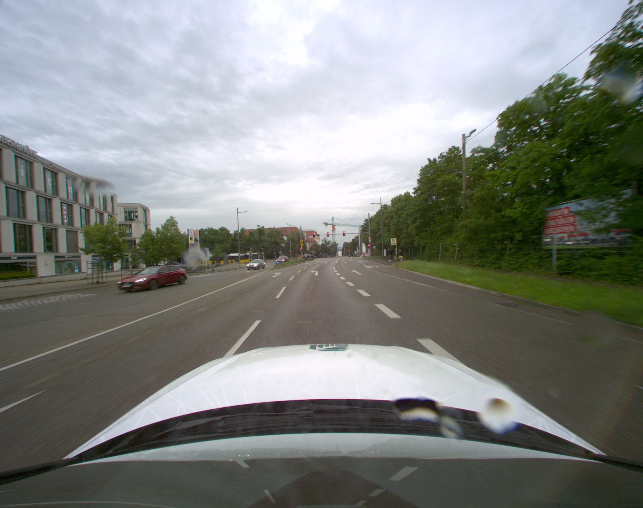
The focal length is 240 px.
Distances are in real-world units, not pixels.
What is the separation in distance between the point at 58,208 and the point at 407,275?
4745 cm

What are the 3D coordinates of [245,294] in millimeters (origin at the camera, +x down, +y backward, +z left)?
(1626, -9554, 3198)

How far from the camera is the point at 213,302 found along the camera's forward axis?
806 cm

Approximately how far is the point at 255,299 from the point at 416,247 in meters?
30.9

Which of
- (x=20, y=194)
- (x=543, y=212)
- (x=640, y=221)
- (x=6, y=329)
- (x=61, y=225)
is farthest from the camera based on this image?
(x=61, y=225)

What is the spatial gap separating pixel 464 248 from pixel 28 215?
4931cm

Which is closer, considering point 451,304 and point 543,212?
point 451,304

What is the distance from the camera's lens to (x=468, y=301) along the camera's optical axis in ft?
23.4

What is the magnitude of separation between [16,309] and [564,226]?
84.5ft

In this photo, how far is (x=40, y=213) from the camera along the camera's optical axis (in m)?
31.4

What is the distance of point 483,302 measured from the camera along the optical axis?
7.11 metres

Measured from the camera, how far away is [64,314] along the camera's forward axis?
7960mm

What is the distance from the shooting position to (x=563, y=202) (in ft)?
39.8

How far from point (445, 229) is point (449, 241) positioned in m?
3.74

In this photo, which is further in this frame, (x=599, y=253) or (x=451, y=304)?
(x=599, y=253)

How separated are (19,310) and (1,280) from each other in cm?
1407

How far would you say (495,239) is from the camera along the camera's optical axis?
16.3 meters

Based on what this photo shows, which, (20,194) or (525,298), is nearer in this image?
(525,298)

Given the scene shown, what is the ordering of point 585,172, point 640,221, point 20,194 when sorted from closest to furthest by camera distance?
1. point 640,221
2. point 585,172
3. point 20,194

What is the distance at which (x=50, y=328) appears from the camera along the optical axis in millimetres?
5993

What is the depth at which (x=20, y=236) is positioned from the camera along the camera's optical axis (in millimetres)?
28524

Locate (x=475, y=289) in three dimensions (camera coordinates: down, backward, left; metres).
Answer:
(1.40, -9.20, -5.70)

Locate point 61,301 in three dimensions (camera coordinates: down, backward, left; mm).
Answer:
(2444, -12172, 13391)
